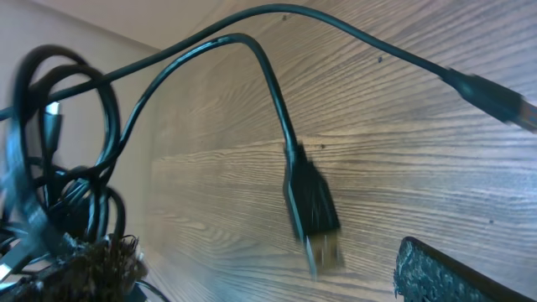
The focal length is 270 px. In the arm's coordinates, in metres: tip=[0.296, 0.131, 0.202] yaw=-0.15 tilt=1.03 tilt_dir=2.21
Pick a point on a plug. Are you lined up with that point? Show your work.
Plug: at (502, 103)
Spot straight below the gripper: (458, 227)
Error right in the picture ≈ 0.043 m
Error up in the picture ≈ 0.098 m
Picture right, in the arm's axes = (cos(yaw), sin(yaw)) = (cos(-0.15), sin(-0.15)) = (0.989, -0.149)
Picture up, in the arm's axes = (-sin(yaw), cos(yaw)) = (0.149, 0.989)
Move = error right × picture right + error up × picture up = 0.043 × (0.989, -0.149) + 0.098 × (0.149, 0.989) = (0.057, 0.091) m
New position = tip + move = (0.296, 0.131) + (0.057, 0.091) = (0.353, 0.222) m
Distance to move = √(0.057² + 0.091²) = 0.107 m
Lined up (within 0.02 m)? 0.107 ≥ 0.02, so no
